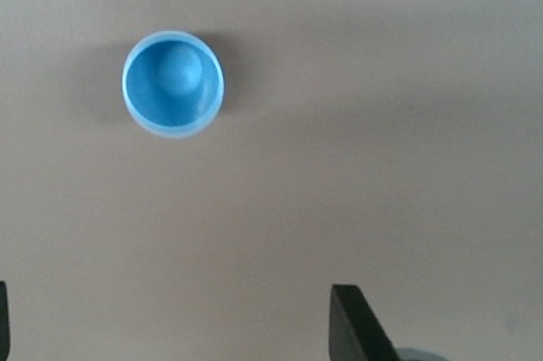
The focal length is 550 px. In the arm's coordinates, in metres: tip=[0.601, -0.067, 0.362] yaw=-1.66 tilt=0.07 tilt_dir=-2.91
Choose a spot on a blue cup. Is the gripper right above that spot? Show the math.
Blue cup: pixel (172, 82)
Where the gripper would land: (183, 135)
Error right in the image ≈ -0.010 m
Error up in the image ≈ 0.036 m
Image right, in the arm's axes = (cos(yaw), sin(yaw)) = (cos(-1.66), sin(-1.66)) = (-0.089, -0.996)
Image up, in the arm's axes = (-sin(yaw), cos(yaw)) = (0.996, -0.089)
Move = error right × image right + error up × image up = -0.010 × (-0.089, -0.996) + 0.036 × (0.996, -0.089) = (0.037, 0.007) m
Target = tip + move = (0.601, -0.067) + (0.037, 0.007) = (0.638, -0.060) m
Length of the move = √(0.037² + 0.007²) = 0.038 m
Lined up (within 0.02 m)? 0.038 ≥ 0.02, so no
